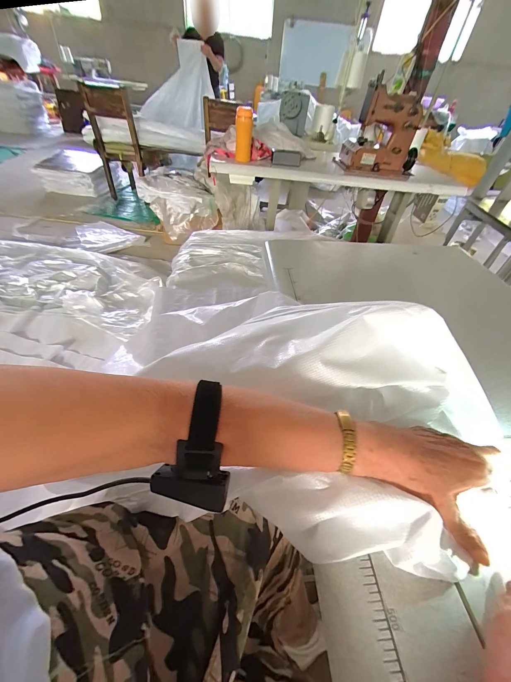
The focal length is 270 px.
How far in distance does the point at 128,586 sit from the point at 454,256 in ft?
2.987

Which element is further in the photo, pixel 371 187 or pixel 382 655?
pixel 371 187

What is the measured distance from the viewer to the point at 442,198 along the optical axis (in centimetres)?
121.7

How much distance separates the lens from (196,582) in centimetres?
34.9

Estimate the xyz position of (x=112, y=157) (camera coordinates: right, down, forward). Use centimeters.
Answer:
(-118.5, -152.5, 223.9)

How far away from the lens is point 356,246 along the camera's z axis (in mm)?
678

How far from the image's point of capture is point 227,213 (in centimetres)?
164.3

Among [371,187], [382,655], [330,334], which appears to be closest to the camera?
[382,655]

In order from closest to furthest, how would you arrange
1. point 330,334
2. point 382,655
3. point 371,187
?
1. point 382,655
2. point 330,334
3. point 371,187

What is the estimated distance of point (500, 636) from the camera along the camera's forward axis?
16.6cm

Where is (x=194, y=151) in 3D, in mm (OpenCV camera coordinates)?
(-462, -1420, 2024)

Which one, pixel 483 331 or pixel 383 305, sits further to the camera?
pixel 483 331

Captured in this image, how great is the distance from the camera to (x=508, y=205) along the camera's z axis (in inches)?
58.54

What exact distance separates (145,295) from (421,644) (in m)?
1.511

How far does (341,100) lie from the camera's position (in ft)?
4.890

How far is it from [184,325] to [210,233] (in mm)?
576

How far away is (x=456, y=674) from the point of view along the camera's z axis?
186mm

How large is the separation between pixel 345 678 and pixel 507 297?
34.78 inches

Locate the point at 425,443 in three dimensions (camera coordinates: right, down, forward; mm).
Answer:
(151, 90, 239)

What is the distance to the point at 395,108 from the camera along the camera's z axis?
1.038 metres

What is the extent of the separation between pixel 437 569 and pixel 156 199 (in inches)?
73.90

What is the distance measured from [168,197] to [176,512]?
5.560ft
